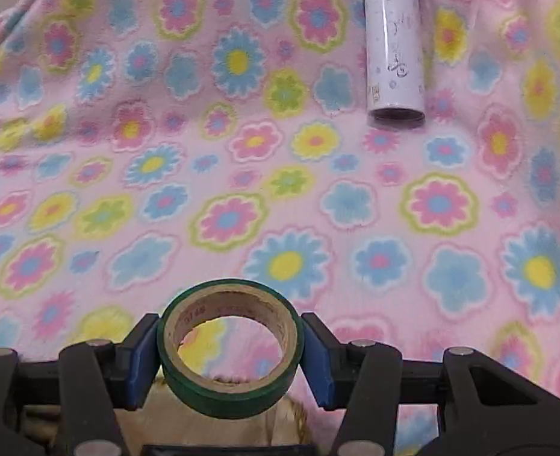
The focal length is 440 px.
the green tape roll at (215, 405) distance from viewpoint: 4.3 in
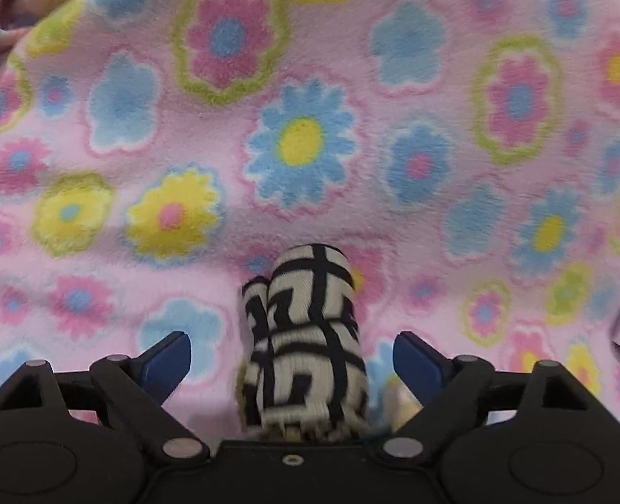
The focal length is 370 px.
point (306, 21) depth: 7.1 in
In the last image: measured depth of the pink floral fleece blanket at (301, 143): 8.2 in
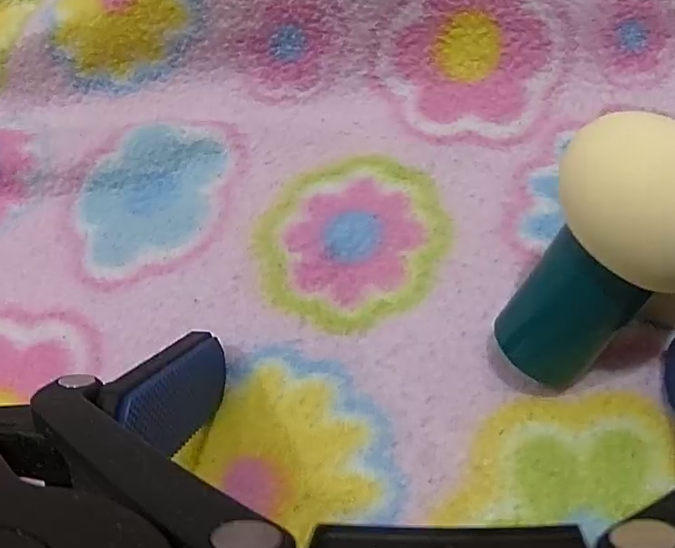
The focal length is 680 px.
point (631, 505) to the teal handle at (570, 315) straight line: 1.6 in
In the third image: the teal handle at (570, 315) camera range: 5.0 in
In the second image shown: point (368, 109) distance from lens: 8.0 in
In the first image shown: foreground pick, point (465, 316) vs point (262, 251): point (465, 316)
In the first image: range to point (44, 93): 21.4 in
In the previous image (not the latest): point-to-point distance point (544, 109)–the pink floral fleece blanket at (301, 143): 6.3 in
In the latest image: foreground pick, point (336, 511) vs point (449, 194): point (336, 511)
